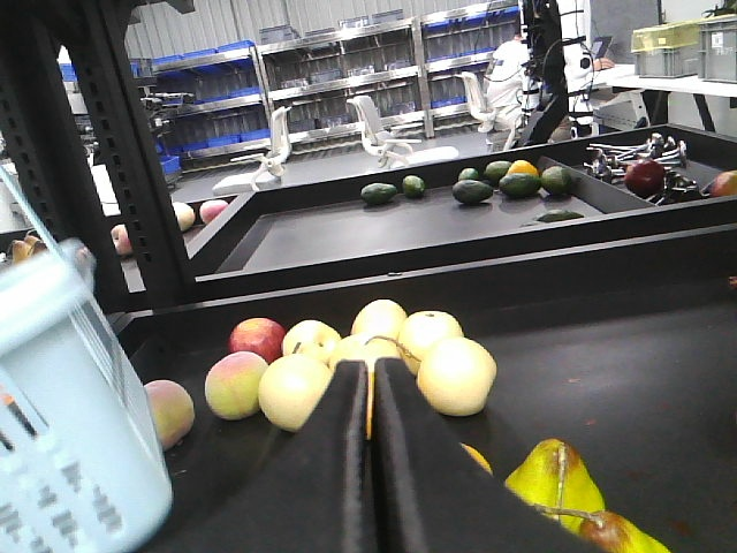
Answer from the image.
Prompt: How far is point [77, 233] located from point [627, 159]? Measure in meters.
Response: about 1.255 m

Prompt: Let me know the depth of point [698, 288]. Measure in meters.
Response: about 0.780 m

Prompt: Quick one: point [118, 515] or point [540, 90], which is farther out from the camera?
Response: point [540, 90]

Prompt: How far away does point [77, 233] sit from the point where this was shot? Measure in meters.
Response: about 0.874 m

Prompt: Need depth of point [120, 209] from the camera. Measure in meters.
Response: about 0.849 m

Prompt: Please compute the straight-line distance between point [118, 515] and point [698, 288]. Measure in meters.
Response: about 0.751 m

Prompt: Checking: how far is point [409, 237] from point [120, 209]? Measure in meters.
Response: about 0.579 m

